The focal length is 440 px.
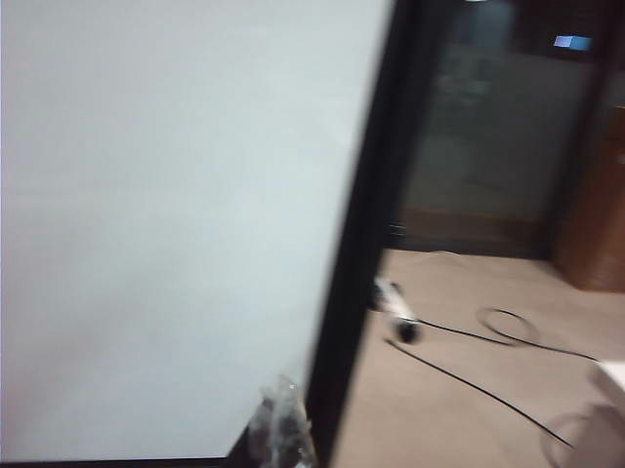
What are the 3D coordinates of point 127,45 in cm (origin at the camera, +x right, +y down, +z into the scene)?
(-10.7, -10.5, 25.0)

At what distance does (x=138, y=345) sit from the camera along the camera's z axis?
1.066 feet

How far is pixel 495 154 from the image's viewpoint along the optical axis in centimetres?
248.3

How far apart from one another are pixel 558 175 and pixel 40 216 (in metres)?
2.814

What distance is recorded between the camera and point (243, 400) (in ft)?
1.187

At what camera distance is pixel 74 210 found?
280mm

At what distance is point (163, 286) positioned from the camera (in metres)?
0.310

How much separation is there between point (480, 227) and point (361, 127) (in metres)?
2.554

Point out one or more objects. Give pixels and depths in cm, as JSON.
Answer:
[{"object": "whiteboard", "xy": [165, 214], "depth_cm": 29.1}]

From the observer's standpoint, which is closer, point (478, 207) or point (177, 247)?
point (177, 247)

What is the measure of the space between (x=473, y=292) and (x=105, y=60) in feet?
7.430

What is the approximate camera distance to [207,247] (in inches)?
12.01

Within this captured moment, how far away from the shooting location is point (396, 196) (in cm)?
29.9

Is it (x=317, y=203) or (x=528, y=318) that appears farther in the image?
(x=528, y=318)

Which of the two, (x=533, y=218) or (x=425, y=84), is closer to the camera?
(x=425, y=84)

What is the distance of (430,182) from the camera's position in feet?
8.137

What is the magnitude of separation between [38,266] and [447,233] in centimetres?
253.2

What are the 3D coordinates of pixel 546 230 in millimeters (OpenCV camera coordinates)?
(1398, -12, 2733)
